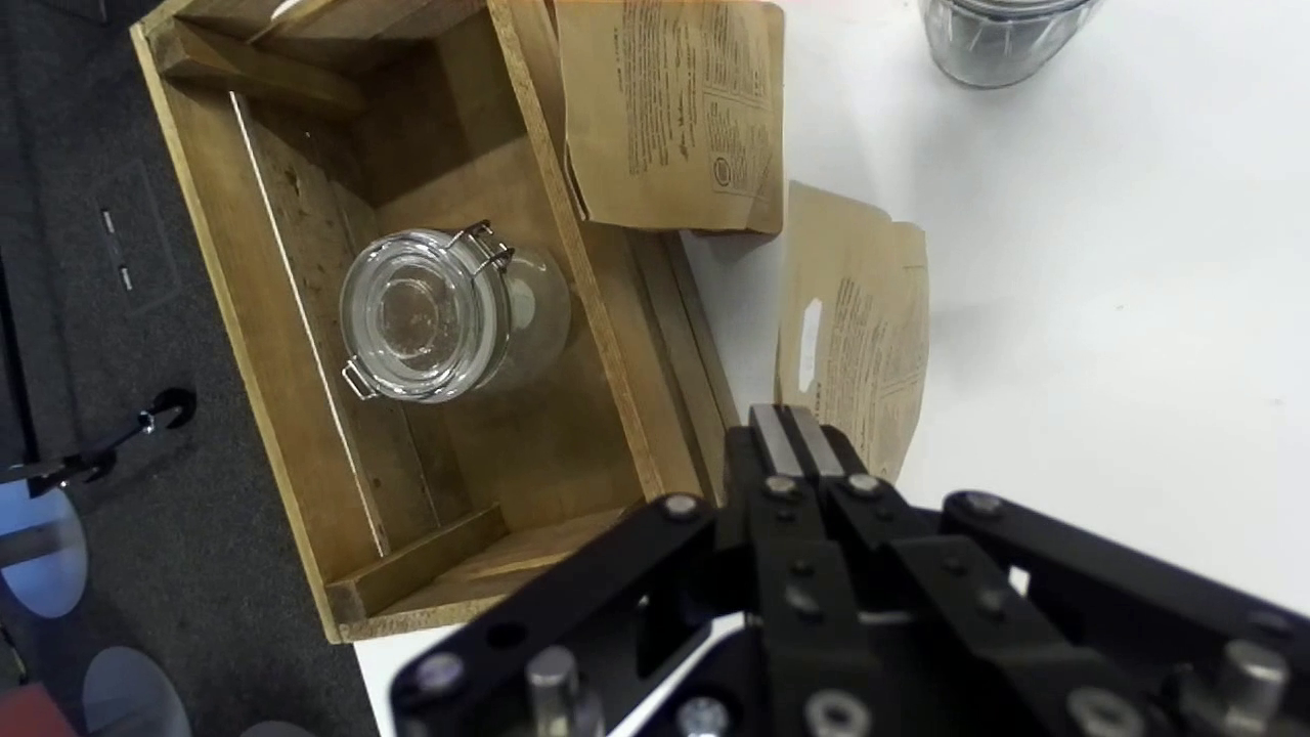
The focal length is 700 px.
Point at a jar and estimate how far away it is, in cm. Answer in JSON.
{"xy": [452, 298], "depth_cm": 37.1}
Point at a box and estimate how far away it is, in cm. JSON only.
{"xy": [361, 114], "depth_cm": 49.6}
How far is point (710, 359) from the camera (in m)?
0.408
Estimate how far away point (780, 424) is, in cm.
16.1
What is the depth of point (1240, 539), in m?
0.344
